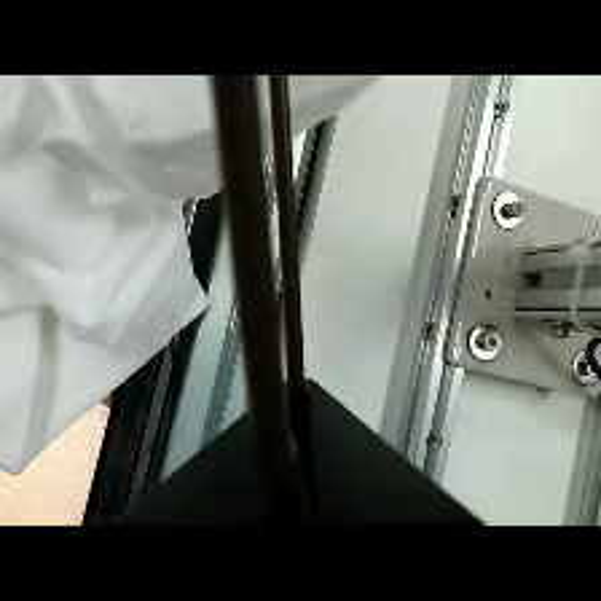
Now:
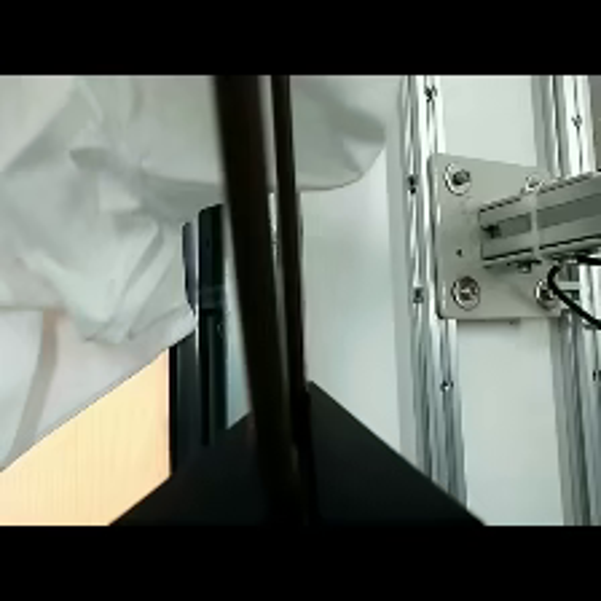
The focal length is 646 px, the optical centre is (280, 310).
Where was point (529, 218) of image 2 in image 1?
[574, 273]
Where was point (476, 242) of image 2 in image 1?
[511, 288]
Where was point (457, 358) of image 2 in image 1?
[455, 413]
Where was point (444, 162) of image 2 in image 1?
[496, 188]
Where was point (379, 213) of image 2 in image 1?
[407, 229]
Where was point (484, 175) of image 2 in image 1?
[543, 215]
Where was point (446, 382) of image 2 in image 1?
[435, 437]
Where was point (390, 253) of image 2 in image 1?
[408, 277]
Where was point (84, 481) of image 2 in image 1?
out of view
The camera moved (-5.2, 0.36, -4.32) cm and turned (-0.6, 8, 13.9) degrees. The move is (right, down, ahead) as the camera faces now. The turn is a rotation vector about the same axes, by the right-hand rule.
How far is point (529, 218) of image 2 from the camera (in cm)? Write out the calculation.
Match in image 1: (574, 273)
Lens distortion: small
Corrected for the turn = (574, 273) rotated by (0.6, -8, -13.9) degrees = (455, 213)
Parallax in x = 455 - 529 = -74 px
Pixels from centre = 455 - 280 = 175 px
Depth = (focal length × move right - pixels from centre × move ahead) / parallax = (646 × (-5.2) - 175 × (-4.32)) / (-74) = (-3359.2 - (-756)) / (-74) = -2603.2 / (-74) = 35.2 cm
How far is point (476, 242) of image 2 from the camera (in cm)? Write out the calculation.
Match in image 1: (511, 288)
Lens distortion: small
Corrected for the turn = (511, 288) rotated by (0.6, -8, -13.9) degrees = (402, 240)
Parallax in x = 402 - 476 = -74 px
Pixels from centre = 402 - 280 = 122 px
Depth = (focal length × move right - pixels from centre × move ahead) / parallax = (646 × (-5.2) - 122 × (-4.32)) / (-74) = (-3359.2 - (-527.04)) / (-74) = -2832.16 / (-74) = 38.3 cm
